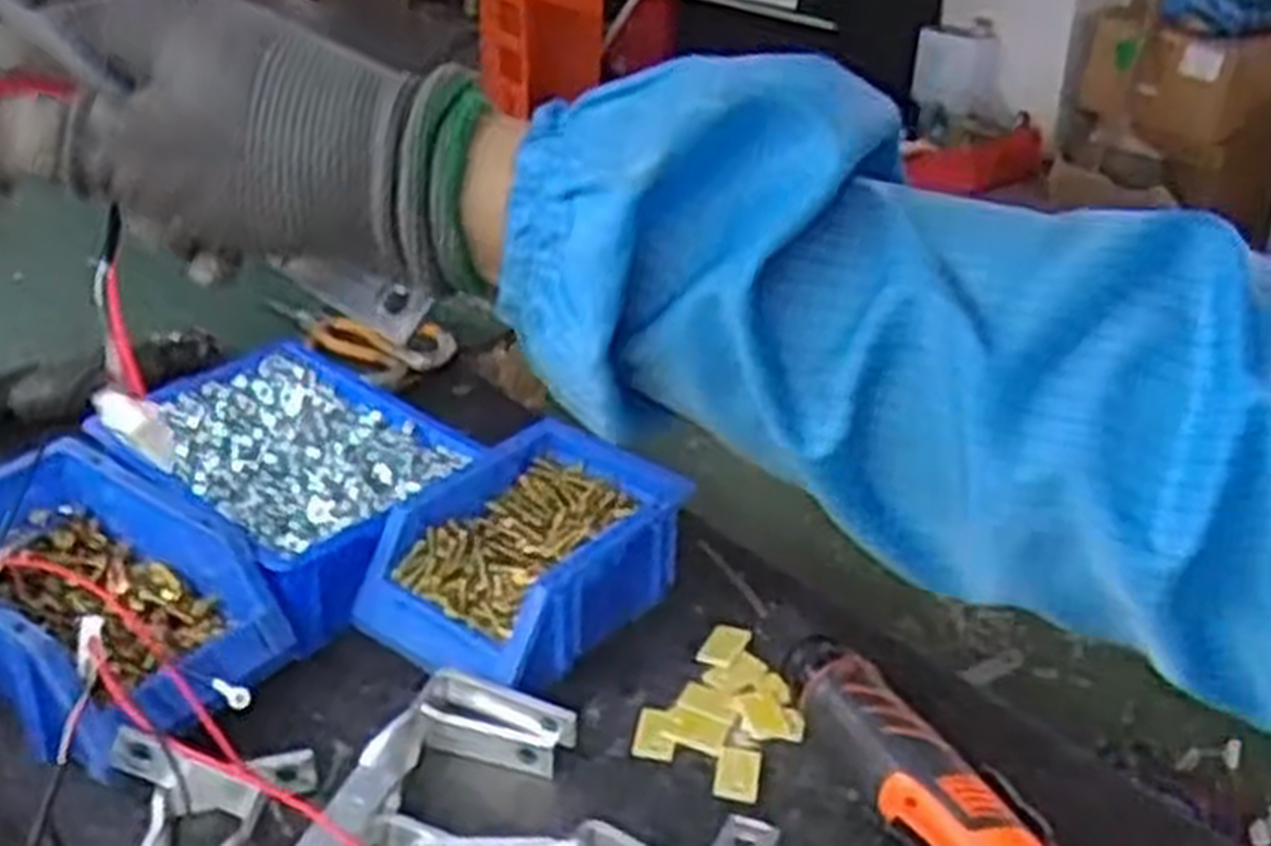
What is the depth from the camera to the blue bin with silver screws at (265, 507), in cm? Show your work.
Edge pixels: (84, 421), (309, 654)
True size parallel to the image plane ≈ 18.3 cm
Apparent size = √((309 - 84)² + (654 - 421)²) = 324 px
Focal length ≈ 1330 px
Depth = focal length · true size / apparent size = 1330 · 18.3 / 324 = 75.1 cm
